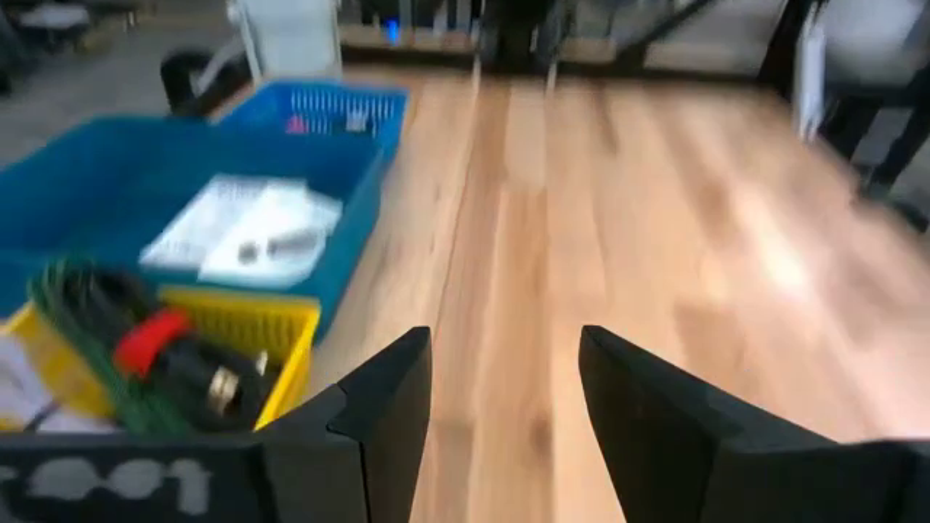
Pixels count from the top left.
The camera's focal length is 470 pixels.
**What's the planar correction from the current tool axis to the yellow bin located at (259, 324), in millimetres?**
126 millimetres to the left, 63 millimetres down

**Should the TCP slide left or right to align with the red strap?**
left

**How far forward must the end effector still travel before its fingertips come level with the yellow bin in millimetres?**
about 135 millimetres

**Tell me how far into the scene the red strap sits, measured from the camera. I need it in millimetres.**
about 219 millimetres

